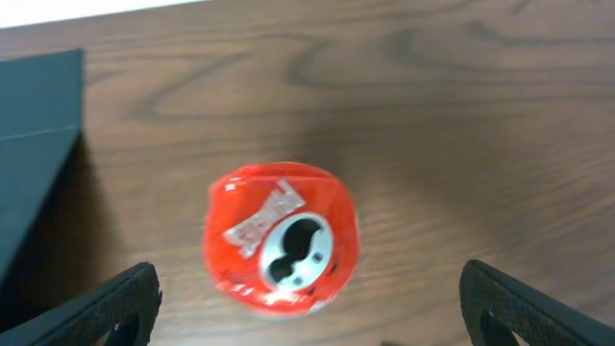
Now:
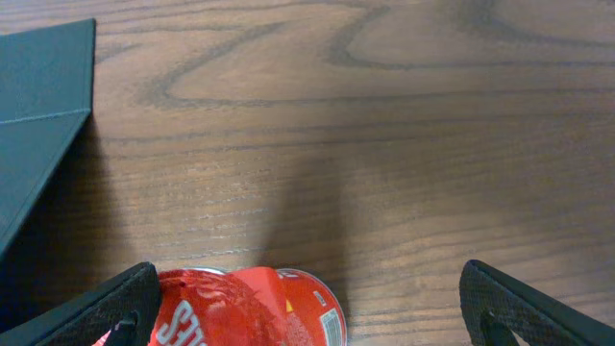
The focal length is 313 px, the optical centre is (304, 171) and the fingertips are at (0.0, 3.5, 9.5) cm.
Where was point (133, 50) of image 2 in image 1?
[117, 75]
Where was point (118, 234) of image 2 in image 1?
[111, 232]
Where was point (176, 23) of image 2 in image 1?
[155, 53]
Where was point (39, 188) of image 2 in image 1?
[44, 193]
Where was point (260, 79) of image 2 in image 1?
[230, 98]
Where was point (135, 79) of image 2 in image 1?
[120, 99]
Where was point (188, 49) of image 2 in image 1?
[167, 74]
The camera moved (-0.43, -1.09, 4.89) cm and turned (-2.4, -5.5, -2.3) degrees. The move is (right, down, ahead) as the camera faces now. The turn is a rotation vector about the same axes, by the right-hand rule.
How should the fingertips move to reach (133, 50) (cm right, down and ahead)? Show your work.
In image 1: (117, 75)
Lens distortion: small
With the camera's turn undone = (117, 75) rotated by (2.4, 5.5, 2.3) degrees = (157, 59)
Shift in x = 157 - 133 = 24 px
Pixels from centre = 157 - 304 = -147 px
Depth = (focal length * move right - pixels from centre * move ahead) / shift = (313 * (-0.43) - (-147) * 4.89) / 24 = (-134.59 - (-718.83)) / 24 = 584.24 / 24 = 24.3 cm
Right of the camera ~ -13.5 cm
Down from the camera ~ -9.5 cm
Offset = (right, down, depth) - fingertips = (-13.5, -9.5, 24.3) - (0.0, 3.5, 9.5) = (-13.5, -13.0, 14.8) cm
Is that point where the fingertips would close? no
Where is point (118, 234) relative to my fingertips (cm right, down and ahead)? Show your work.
In image 1: (111, 232)
Lens distortion: small
With the camera's turn undone = (111, 232) rotated by (2.4, 5.5, 2.3) degrees = (149, 209)
Shift in x = 149 - 118 = 31 px
Pixels from centre = 149 - 304 = -155 px
Depth = (focal length * move right - pixels from centre * move ahead) / shift = (313 * (-0.43) - (-155) * 4.89) / 31 = (-134.59 - (-757.95)) / 31 = 623.36 / 31 = 20.1 cm
Right of the camera ~ -12.1 cm
Down from the camera ~ 4.1 cm
Offset = (right, down, depth) - fingertips = (-12.1, 4.1, 20.1) - (0.0, 3.5, 9.5) = (-12.1, 0.6, 10.6) cm
Is that point where the fingertips would close? no
